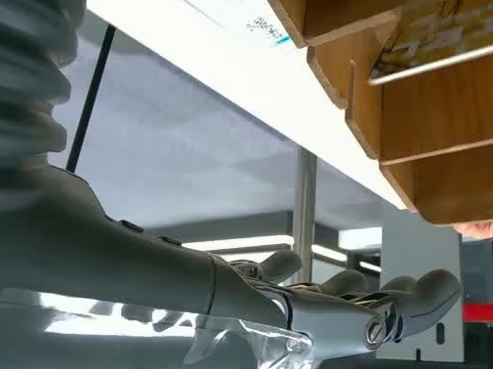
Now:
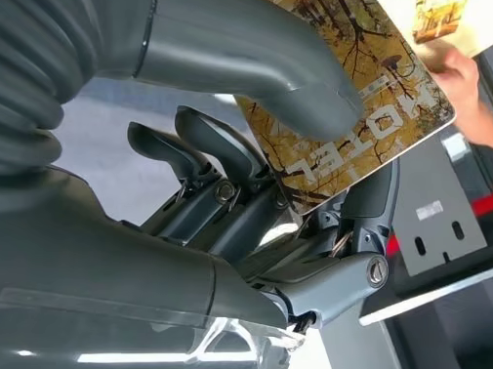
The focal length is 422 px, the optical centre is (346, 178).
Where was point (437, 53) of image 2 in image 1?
hidden
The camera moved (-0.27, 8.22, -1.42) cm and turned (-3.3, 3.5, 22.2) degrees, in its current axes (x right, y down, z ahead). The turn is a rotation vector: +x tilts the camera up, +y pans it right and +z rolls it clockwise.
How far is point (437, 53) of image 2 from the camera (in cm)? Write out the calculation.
Match in image 1: hidden, so can't triangulate
Depth ≈ 54.4 cm
